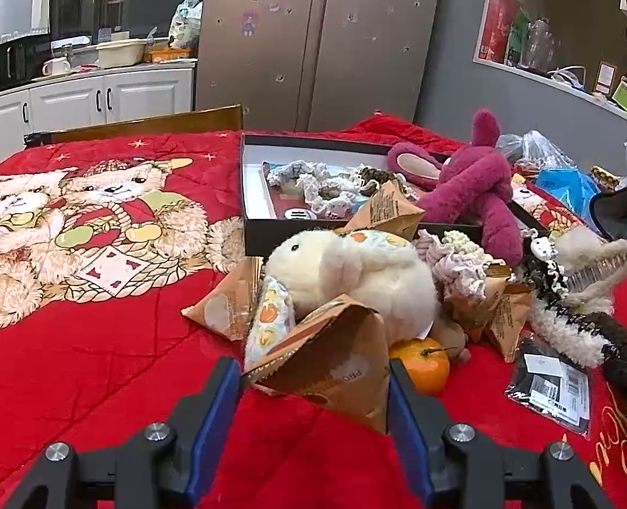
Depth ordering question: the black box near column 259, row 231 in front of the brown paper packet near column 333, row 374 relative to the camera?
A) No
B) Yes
A)
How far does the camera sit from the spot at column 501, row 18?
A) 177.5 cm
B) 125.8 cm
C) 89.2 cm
C)
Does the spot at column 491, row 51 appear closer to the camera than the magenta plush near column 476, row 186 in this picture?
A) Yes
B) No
B)
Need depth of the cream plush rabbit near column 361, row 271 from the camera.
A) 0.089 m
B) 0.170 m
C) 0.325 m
B)
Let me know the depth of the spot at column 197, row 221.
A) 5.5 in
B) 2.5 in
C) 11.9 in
C)
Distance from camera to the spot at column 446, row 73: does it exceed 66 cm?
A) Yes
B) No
A)
